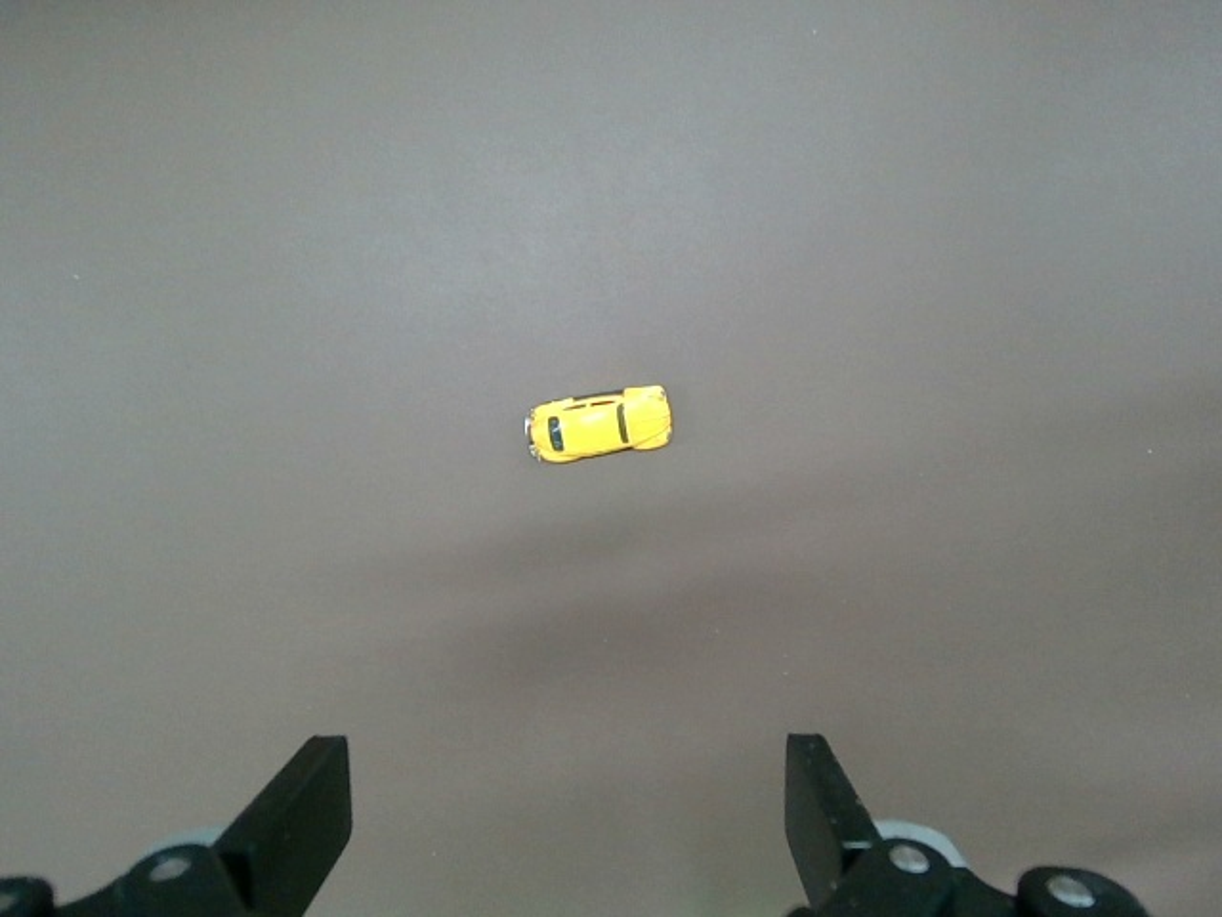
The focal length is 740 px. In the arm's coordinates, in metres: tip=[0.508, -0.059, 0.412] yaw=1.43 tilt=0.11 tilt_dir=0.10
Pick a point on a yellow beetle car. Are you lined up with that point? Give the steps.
Yellow beetle car: at (631, 419)
Where the gripper would land: (589, 450)
Offset right in the image: about 0.031 m
Offset up in the image: about 0.022 m
Image right, in the arm's axes = (cos(yaw), sin(yaw)) = (cos(1.43), sin(1.43)) = (0.140, 0.990)
Image up, in the arm's axes = (-sin(yaw), cos(yaw)) = (-0.990, 0.140)
Move = offset right * image right + offset up * image up = 0.031 * (0.140, 0.990) + 0.022 * (-0.990, 0.140) = (-0.017, 0.034) m
Target = tip + move = (0.508, -0.059) + (-0.017, 0.034) = (0.491, -0.025) m
Distance to move = sqrt((-0.017)^2 + 0.034^2) = 0.038 m
Lined up (within 0.02 m)? 0.038 >= 0.02, so no
